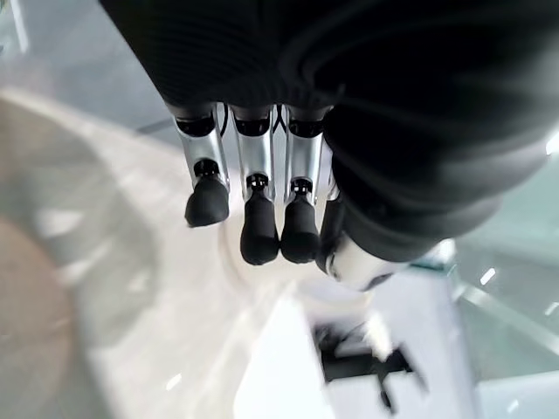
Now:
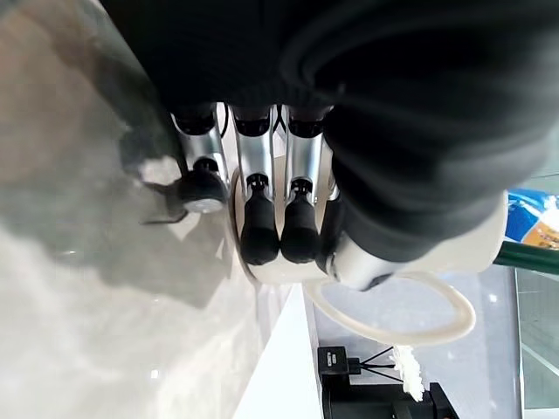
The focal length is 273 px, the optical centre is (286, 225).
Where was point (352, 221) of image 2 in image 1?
on the gripper
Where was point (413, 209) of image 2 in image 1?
on the gripper
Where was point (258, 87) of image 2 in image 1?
on the gripper
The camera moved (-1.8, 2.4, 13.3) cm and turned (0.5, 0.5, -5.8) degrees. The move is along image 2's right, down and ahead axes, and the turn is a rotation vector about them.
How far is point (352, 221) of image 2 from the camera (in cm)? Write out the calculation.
Match in image 1: it moves with the camera, so can't triangulate
Estimated depth ≈ 8.2 cm
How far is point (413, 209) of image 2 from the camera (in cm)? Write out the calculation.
Match in image 1: it moves with the camera, so can't triangulate
Estimated depth ≈ 6.1 cm
